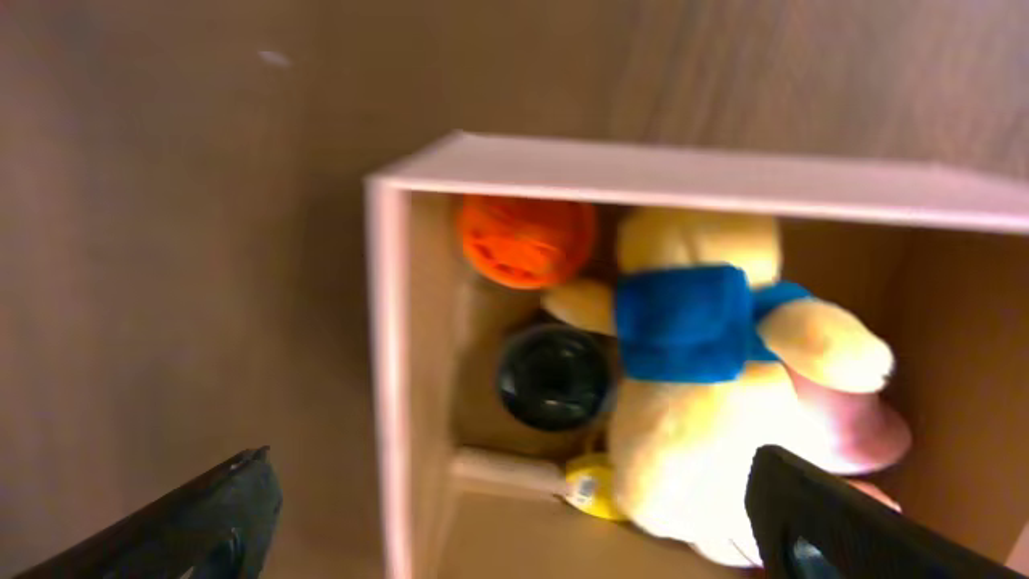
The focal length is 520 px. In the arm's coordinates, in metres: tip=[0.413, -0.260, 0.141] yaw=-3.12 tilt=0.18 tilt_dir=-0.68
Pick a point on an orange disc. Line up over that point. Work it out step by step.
Orange disc: at (526, 235)
Where the gripper would land: (555, 287)
Offset right in the image ≈ -0.011 m
Offset up in the image ≈ 0.020 m
Image right, in the arm's axes = (cos(yaw), sin(yaw)) = (cos(-3.12), sin(-3.12)) = (-1.000, -0.022)
Image up, in the arm's axes = (-sin(yaw), cos(yaw)) = (0.022, -1.000)
Move = offset right × image right + offset up × image up = -0.011 × (-1.000, -0.022) + 0.020 × (0.022, -1.000) = (0.011, -0.020) m
Goal = tip + move = (0.413, -0.260) + (0.011, -0.020) = (0.424, -0.280) m
Length of the move = √(0.011² + (-0.020)²) = 0.023 m
Already lined up (within 0.02 m)? 0.023 ≥ 0.02, so no
